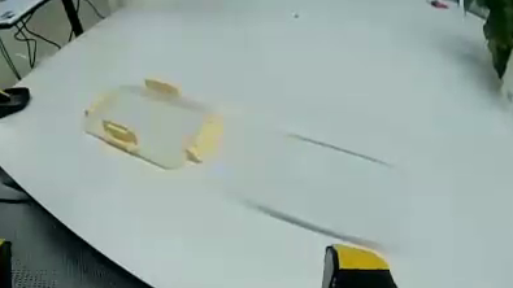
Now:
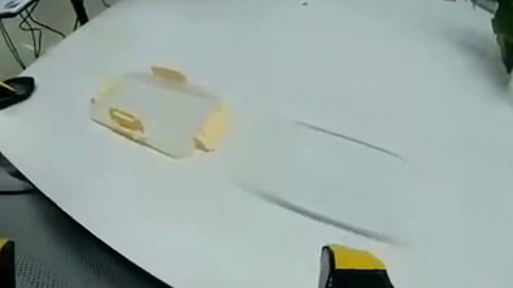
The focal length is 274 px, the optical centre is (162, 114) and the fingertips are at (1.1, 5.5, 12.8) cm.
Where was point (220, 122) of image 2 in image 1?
[211, 133]
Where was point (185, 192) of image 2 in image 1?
[177, 203]
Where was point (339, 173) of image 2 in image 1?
[330, 182]
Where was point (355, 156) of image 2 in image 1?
[346, 166]
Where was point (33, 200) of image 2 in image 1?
[28, 209]
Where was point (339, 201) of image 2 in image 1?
[330, 210]
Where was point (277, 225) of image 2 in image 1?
[269, 234]
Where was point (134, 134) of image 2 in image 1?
[127, 146]
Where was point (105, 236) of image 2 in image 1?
[99, 246]
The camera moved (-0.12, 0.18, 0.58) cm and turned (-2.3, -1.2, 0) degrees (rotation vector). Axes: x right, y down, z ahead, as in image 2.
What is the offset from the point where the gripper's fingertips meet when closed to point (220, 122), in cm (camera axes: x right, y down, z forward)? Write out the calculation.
In image 1: (211, 133)
Lens distortion: small
With the camera's turn undone = (211, 133) rotated by (2.3, 1.2, 0) degrees = (217, 122)
Parallax in x = 217 − 220 = -3 px, too small to triangulate
Estimated depth ≈ 32.9 cm
Right of the camera = (x − centre x) × depth ÷ focal length = (220 − 162) × 32.9 ÷ 274 = 7.0 cm
Down from the camera = (y − centre y) × depth ÷ focal length = (122 − 114) × 32.9 ÷ 274 = 1.0 cm
From the fingertips = (right, down, depth) − fingertips = (7.0, 1.0, 32.9) − (1.1, 5.5, 12.8) = (5.9, -4.5, 20.1) cm
If I closed now, would that point be between the fingertips? no
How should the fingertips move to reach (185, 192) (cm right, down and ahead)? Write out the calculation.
In image 1: (177, 203)
Lens distortion: small
With the camera's turn undone = (177, 203) rotated by (2.3, 1.2, 0) degrees = (183, 191)
Parallax in x = 183 − 185 = -2 px, too small to triangulate
Estimated depth ≈ 27.1 cm
Right of the camera ≈ 2.3 cm
Down from the camera ≈ 8.0 cm
From the fingertips = (right, down, depth) − fingertips = (2.3, 8.0, 27.1) − (1.1, 5.5, 12.8) = (1.2, 2.5, 14.3) cm
If I closed now, would that point be between the fingertips? no
